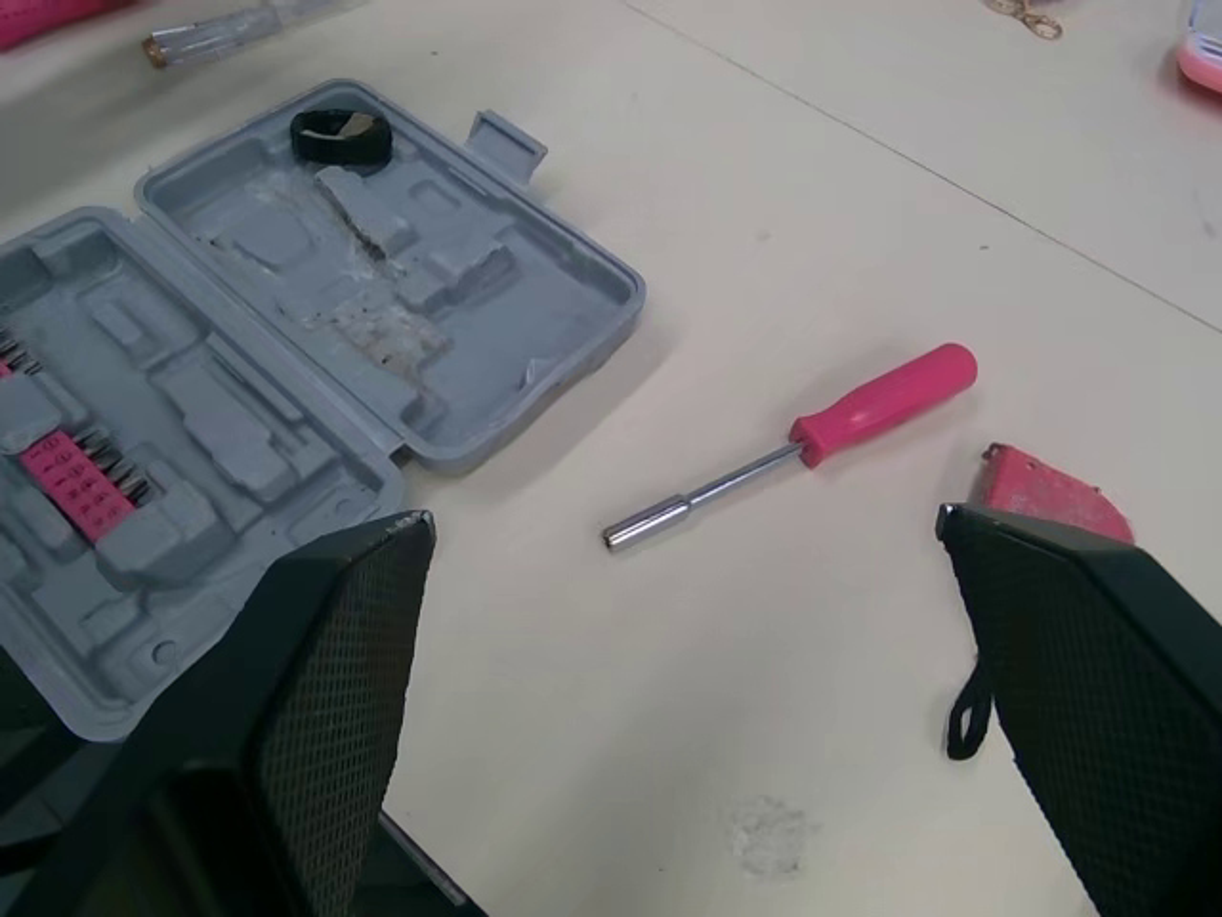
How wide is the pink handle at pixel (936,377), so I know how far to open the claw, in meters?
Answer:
0.021 m.
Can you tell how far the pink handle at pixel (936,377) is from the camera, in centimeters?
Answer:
32.4 cm.
